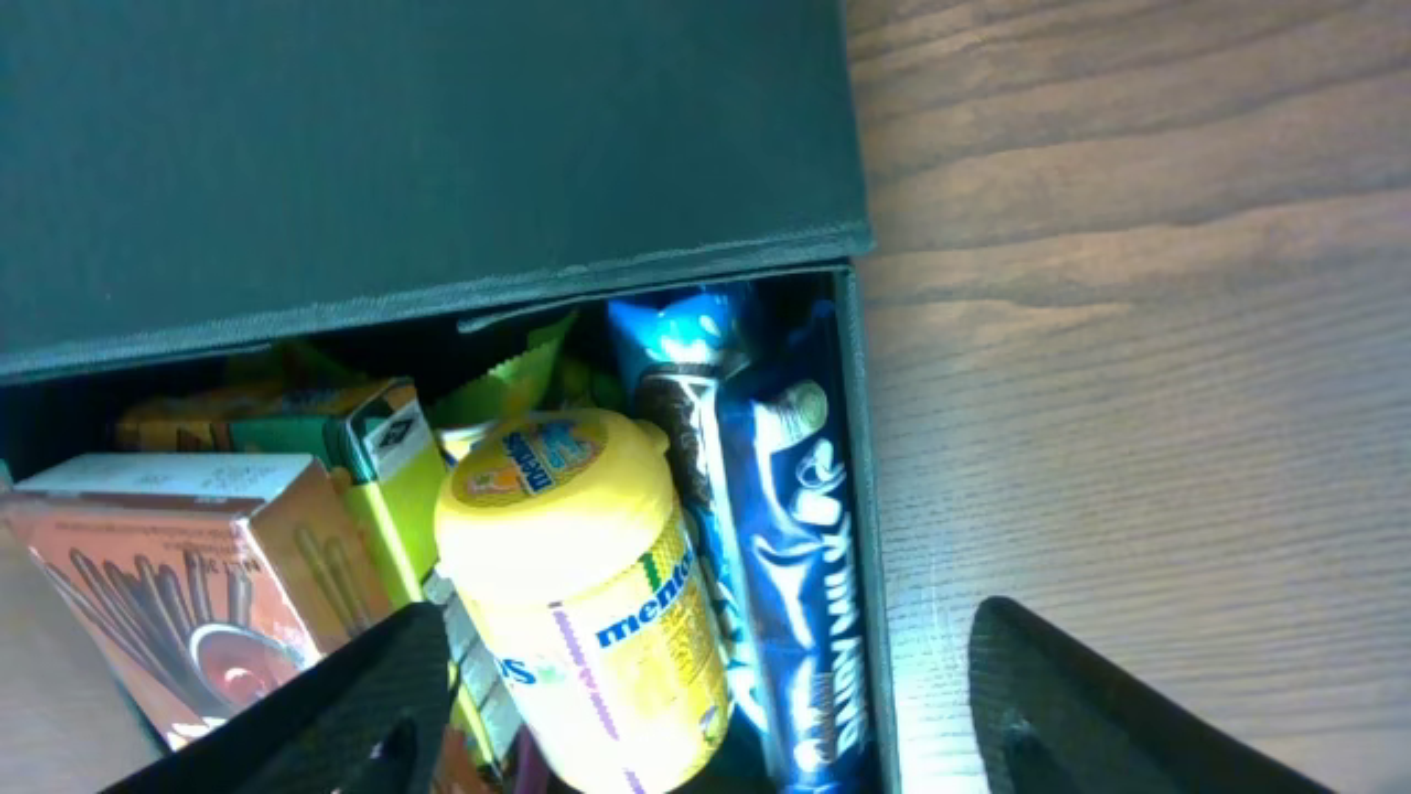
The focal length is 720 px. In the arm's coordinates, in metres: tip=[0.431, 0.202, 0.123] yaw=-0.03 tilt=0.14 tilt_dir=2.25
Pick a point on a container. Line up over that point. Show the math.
Container: at (561, 526)
Going straight down, the gripper lands at: (727, 457)
Error right in the image ≈ -0.035 m
Error up in the image ≈ -0.011 m
Image right, in the arm's axes = (cos(yaw), sin(yaw)) = (cos(-0.03), sin(-0.03)) = (1.000, -0.030)
Image up, in the arm's axes = (-sin(yaw), cos(yaw)) = (0.030, 1.000)
Move = error right × image right + error up × image up = -0.035 × (1.000, -0.030) + (-0.011) × (0.030, 1.000) = (-0.035, -0.010) m
New position = tip + move = (0.431, 0.202) + (-0.035, -0.010) = (0.396, 0.192) m
Length of the move = √((-0.035)² + (-0.010)²) = 0.036 m
Already lined up (within 0.02 m)? 0.036 ≥ 0.02, so no
